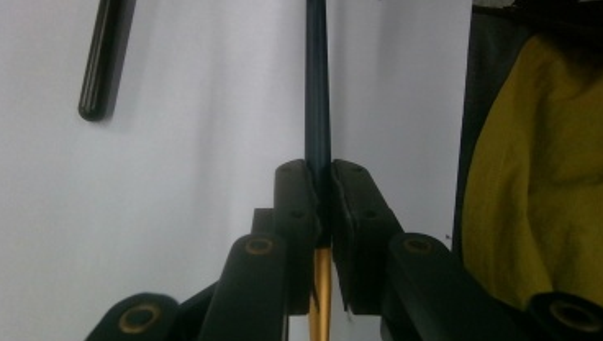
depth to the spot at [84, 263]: 15.6 centimetres
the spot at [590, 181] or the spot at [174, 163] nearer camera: the spot at [174, 163]
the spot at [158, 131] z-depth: 17.0 centimetres
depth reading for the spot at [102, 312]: 15.3 centimetres
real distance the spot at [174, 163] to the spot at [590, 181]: 24.9 centimetres
